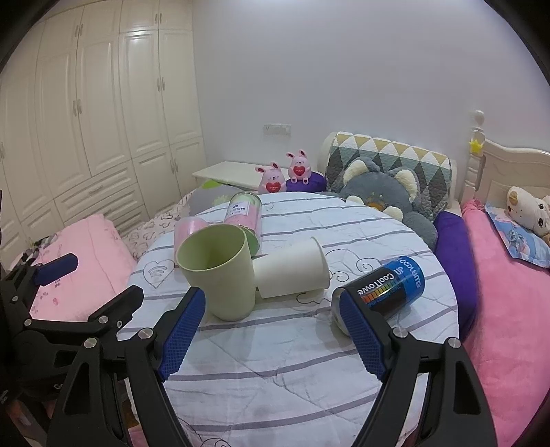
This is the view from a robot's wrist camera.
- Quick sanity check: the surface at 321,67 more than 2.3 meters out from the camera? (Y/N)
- N
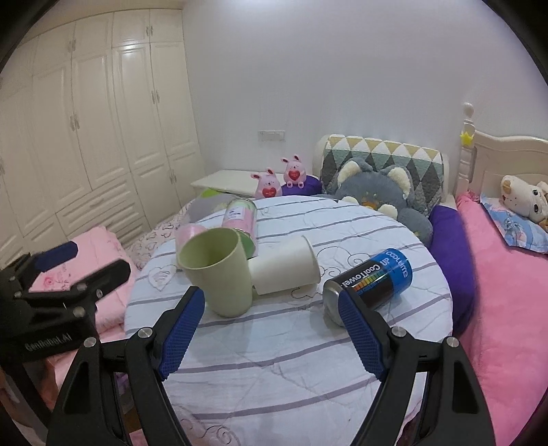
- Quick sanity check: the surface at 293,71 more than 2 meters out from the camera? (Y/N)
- N
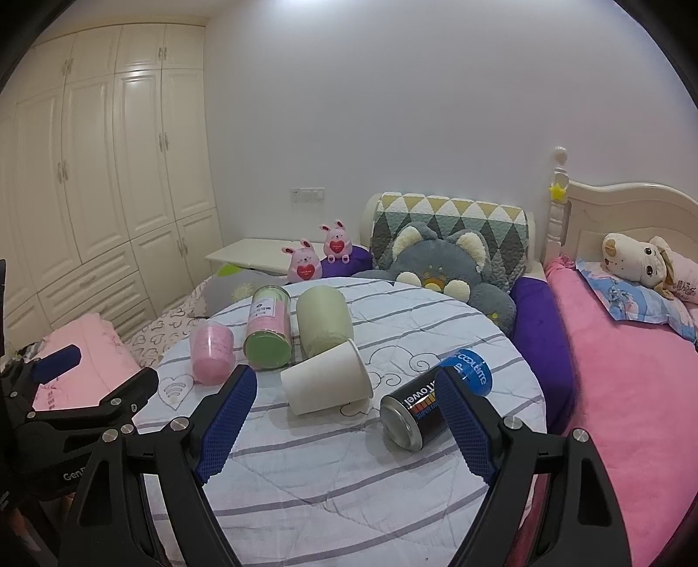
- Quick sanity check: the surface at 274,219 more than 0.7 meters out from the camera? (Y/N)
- Y
